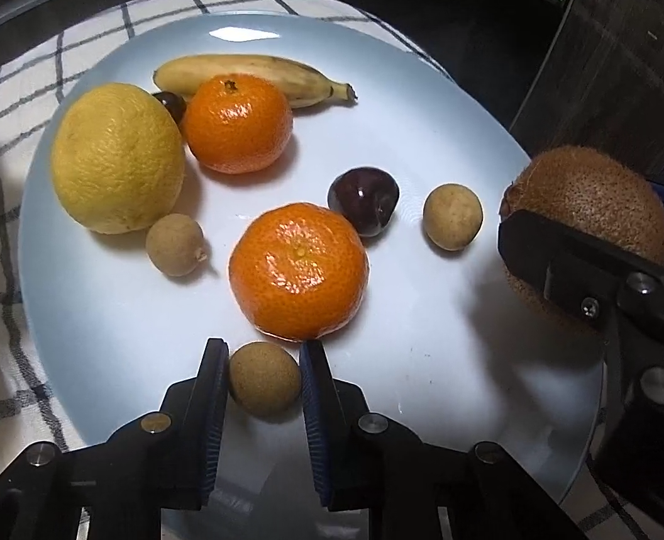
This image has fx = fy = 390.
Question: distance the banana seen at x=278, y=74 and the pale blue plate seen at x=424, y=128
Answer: 8.0 centimeters

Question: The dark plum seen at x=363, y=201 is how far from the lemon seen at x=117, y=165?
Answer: 9.0 centimeters

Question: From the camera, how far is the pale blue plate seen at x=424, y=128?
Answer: 19.3 centimeters

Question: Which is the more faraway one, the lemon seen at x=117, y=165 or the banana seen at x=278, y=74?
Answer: the banana

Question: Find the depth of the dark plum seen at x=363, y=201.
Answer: 14.4 centimeters

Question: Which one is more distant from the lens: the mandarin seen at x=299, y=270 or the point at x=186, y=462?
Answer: the mandarin seen at x=299, y=270

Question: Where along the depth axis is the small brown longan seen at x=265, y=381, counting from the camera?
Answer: 10.9 centimeters

